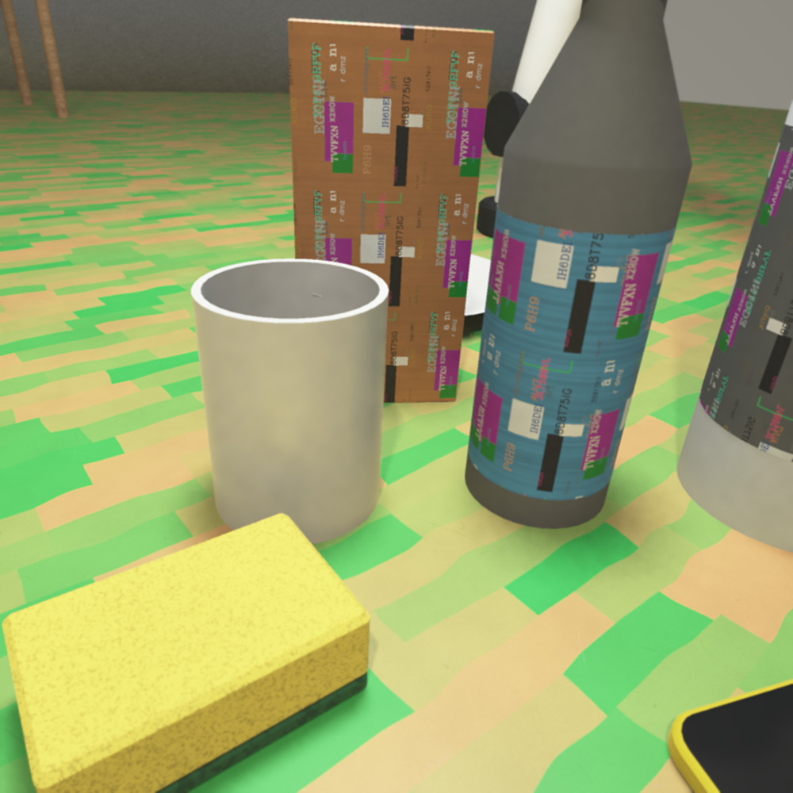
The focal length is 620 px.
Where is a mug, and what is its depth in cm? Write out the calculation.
Location: (293, 391)
Edge pixels: (204, 397), (382, 404)
Apparent size = sqrt((382 - 204)^2 + (404 - 397)^2) = 178 px
Actual size ≈ 6.6 cm
Distance = focal length * actual size / apparent size = 620 * 6.6 / 178 = 23.0 cm
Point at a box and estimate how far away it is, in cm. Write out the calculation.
Location: (393, 177)
Edge pixels: (293, 207), (474, 218)
Apparent size = sqrt((474 - 293)^2 + (218 - 207)^2) = 181 px
Actual size ≈ 8.7 cm
Distance = focal length * actual size / apparent size = 620 * 8.7 / 181 = 29.8 cm
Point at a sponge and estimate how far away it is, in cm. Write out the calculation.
Location: (185, 663)
Edge pixels: (150, 562), (227, 767)
Apparent size = sqrt((227 - 150)^2 + (767 - 562)^2) = 219 px
Actual size ≈ 6.1 cm
Distance = focal length * actual size / apparent size = 620 * 6.1 / 219 = 17.3 cm
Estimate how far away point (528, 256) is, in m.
0.215
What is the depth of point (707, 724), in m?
0.176
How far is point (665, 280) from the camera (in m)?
0.581
